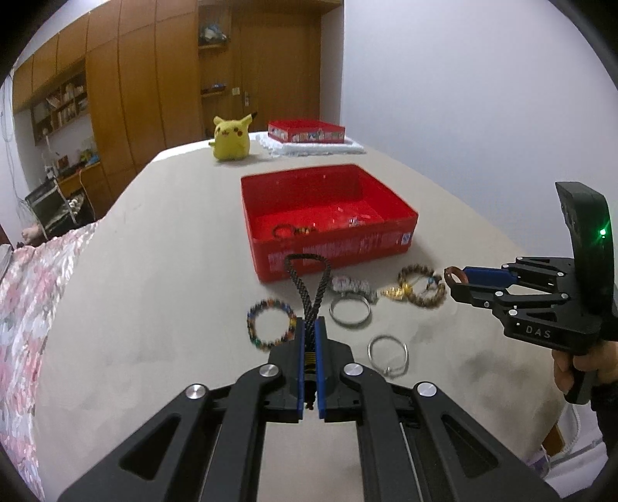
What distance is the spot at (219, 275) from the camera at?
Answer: Around 12.7 inches
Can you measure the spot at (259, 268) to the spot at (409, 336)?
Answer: Around 8.1 inches
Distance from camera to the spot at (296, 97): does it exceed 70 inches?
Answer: Yep
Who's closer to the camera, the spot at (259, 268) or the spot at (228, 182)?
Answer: The spot at (259, 268)
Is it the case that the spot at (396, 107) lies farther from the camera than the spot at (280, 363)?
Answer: Yep
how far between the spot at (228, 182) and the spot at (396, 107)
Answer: Around 54.7 inches
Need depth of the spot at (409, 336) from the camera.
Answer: Around 9.9 inches
